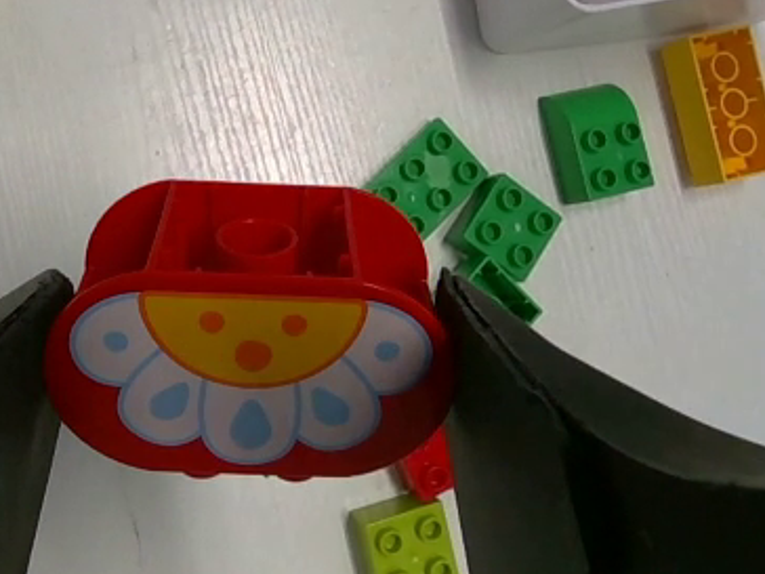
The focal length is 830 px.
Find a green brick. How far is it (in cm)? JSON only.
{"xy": [591, 125], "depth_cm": 33.6}
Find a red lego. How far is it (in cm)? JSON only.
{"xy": [251, 326], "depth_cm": 12.0}
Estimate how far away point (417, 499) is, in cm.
31.5
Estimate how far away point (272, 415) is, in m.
0.124
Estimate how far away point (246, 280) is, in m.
0.118
